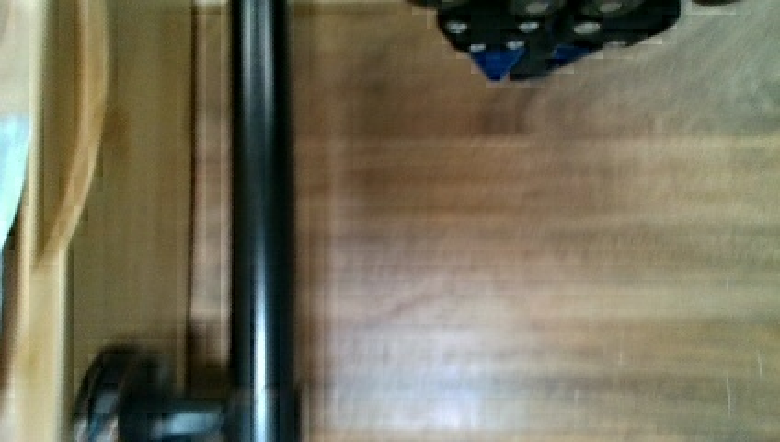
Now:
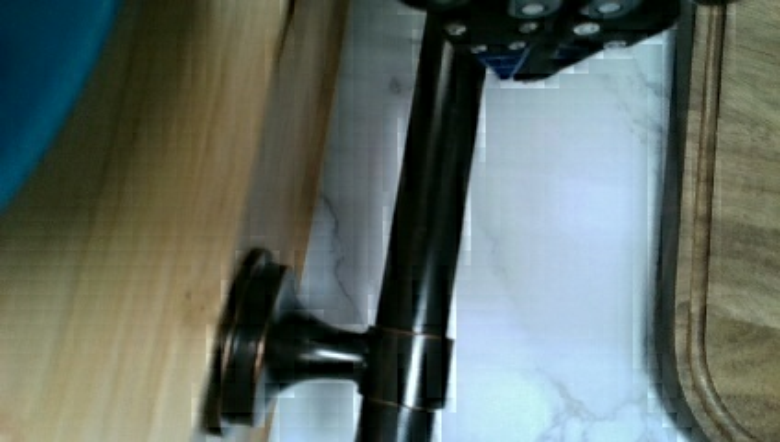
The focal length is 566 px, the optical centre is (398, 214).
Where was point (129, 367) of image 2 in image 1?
out of view
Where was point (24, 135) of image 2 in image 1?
out of view
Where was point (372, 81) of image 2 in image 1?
out of view
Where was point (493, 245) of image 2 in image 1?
out of view
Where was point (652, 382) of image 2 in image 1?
hidden
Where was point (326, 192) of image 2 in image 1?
out of view
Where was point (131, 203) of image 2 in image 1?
out of view
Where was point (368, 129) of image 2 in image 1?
out of view
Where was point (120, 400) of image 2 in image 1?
out of view
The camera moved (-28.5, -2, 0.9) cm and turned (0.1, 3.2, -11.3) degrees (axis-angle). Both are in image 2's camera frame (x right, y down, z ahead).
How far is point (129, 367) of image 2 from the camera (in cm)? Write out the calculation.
Same point in image 1: out of view, so can't triangulate
Depth ≈ 10.9 cm
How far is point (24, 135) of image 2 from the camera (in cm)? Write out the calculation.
Same point in image 1: out of view, so can't triangulate
Depth ≈ 8.9 cm
